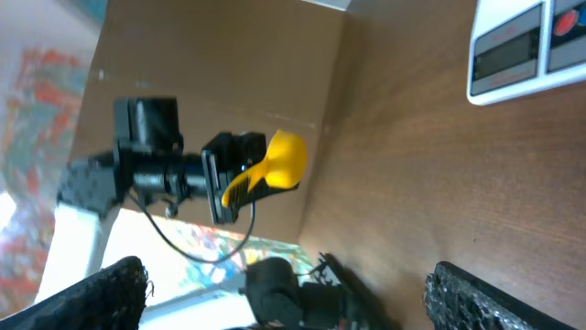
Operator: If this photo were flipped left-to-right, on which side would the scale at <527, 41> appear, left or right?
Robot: Left
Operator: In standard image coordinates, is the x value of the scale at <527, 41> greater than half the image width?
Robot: Yes
